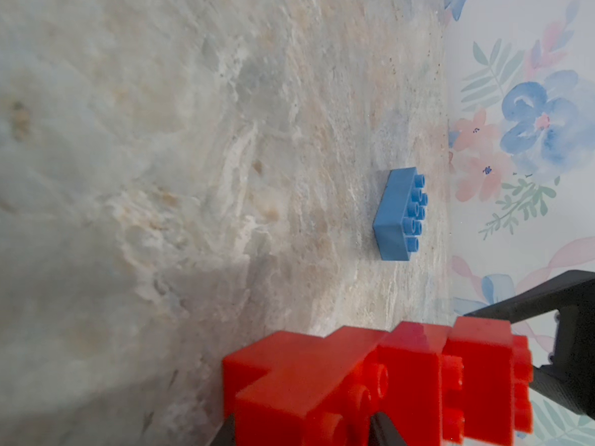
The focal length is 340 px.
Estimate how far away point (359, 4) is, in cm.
21.1
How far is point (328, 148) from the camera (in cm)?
16.9
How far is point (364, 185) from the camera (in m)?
0.212
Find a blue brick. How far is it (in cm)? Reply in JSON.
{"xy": [397, 226], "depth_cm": 21.7}
